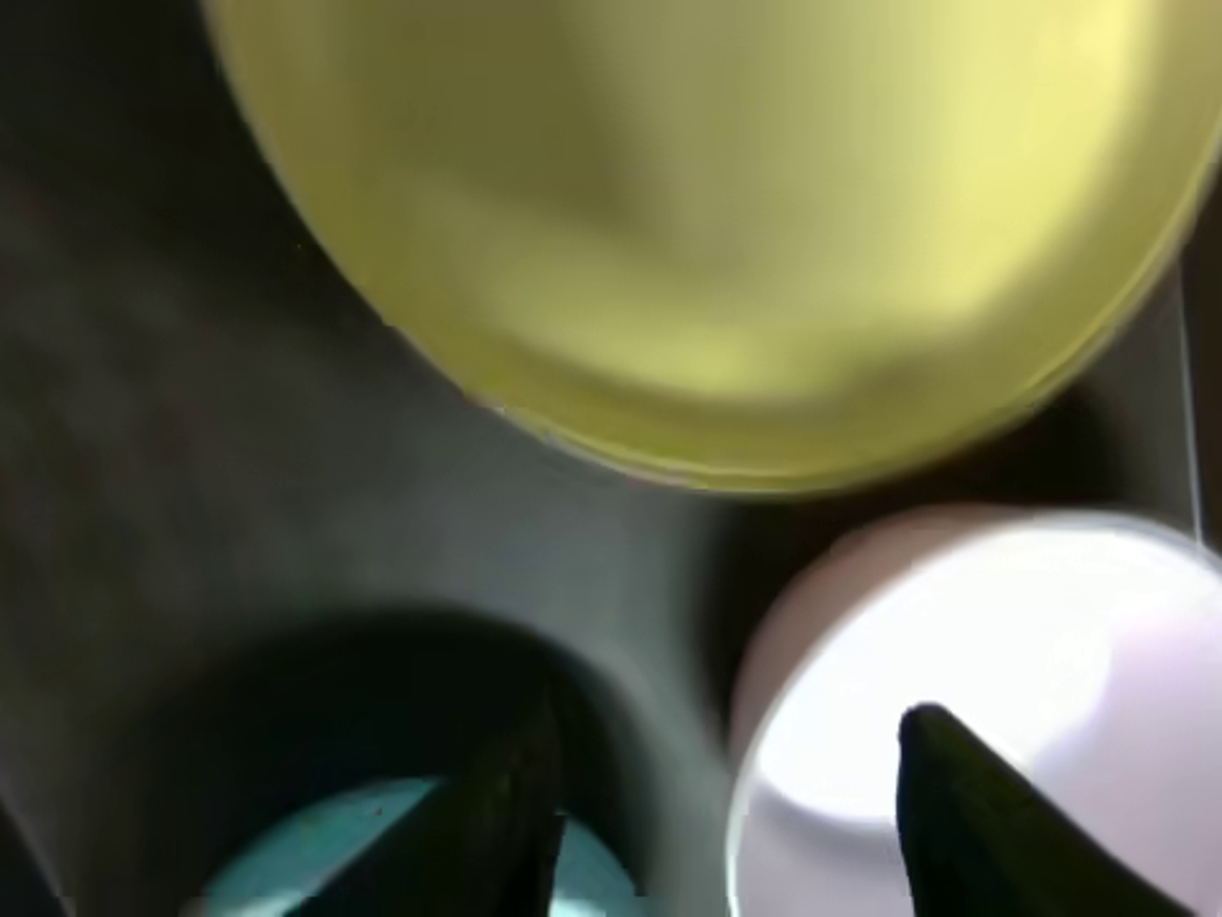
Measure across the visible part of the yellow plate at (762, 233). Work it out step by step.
Real size ≈ 16.2 cm
Edge pixels: (327, 245), (1177, 245)
Apparent size = 1177 - 327 = 850 px
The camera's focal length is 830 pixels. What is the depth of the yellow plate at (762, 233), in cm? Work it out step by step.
Distance from the camera = focal length * real size / apparent size = 830 * 16.2 / 850 = 15.8 cm
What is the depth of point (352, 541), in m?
0.164
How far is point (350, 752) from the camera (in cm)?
17.3
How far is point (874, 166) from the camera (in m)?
0.167
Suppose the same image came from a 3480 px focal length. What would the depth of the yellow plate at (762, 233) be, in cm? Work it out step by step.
Distance from the camera = focal length * real size / apparent size = 3480 * 16.2 / 850 = 66.3 cm
